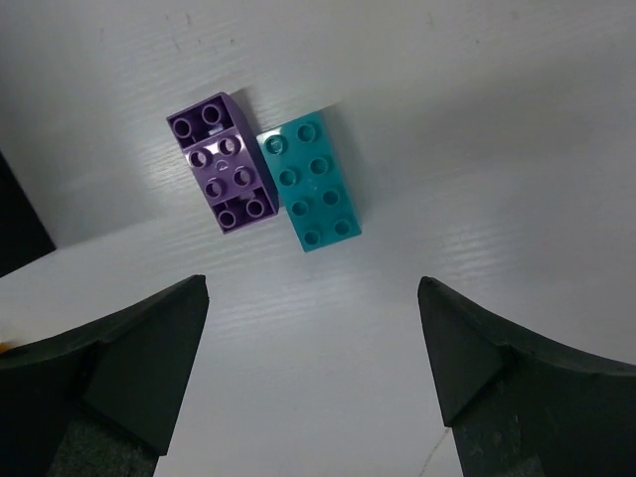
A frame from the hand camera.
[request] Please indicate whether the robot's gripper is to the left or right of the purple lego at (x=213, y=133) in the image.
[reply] right
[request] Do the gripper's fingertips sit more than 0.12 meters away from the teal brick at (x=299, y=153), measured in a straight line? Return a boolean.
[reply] false
